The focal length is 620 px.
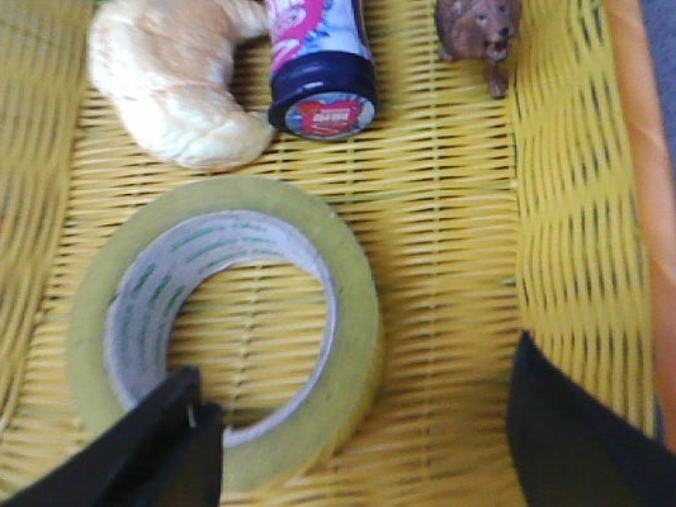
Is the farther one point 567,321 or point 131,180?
point 131,180

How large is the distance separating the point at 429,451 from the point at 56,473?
6.99 inches

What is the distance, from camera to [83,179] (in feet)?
1.006

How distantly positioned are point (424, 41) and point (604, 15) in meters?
0.099

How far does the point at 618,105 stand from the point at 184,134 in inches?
6.81

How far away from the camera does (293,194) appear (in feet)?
0.772

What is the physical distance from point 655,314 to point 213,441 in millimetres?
145

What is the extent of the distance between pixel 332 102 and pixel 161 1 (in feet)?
0.297

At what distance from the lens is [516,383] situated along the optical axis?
0.358ft

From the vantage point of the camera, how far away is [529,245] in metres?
0.260

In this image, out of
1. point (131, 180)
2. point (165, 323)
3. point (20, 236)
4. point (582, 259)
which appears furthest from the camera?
point (131, 180)

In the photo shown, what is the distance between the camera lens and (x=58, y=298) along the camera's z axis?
0.283 m

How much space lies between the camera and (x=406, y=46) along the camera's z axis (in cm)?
31.2

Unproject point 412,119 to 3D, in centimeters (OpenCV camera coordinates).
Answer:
(3.6, -6.4, 29.8)

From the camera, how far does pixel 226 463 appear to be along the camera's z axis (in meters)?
0.204

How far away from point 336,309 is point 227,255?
7.1cm

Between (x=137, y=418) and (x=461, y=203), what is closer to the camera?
(x=137, y=418)

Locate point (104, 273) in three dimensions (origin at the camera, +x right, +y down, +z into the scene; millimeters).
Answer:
(-86, 7, 233)

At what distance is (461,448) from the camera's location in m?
0.238

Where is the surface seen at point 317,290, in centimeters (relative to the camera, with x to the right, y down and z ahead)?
(-0.9, 1.6, 27.0)

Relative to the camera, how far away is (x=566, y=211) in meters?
0.241

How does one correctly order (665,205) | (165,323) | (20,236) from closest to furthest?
(665,205) → (165,323) → (20,236)
